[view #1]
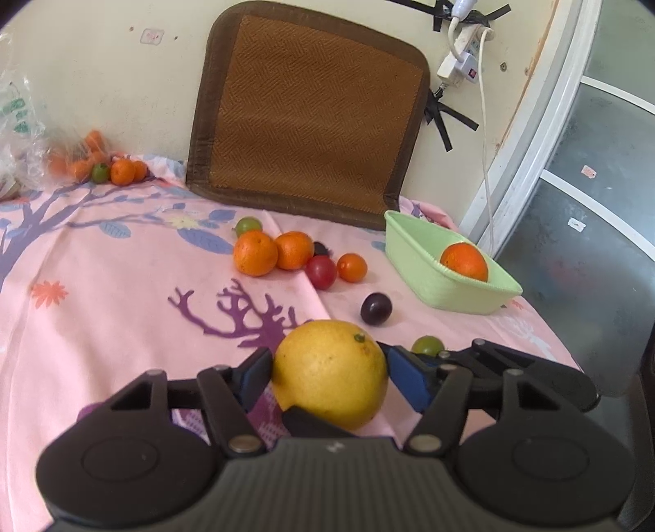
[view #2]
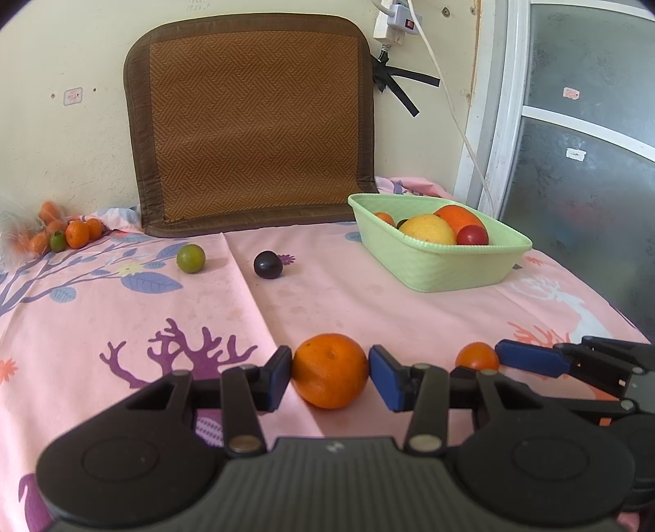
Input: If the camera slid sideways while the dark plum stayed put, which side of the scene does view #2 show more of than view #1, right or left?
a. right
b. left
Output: a
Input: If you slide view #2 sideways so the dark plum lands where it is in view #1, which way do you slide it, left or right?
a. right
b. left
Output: a
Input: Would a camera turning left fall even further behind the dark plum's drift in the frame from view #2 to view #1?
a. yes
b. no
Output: a
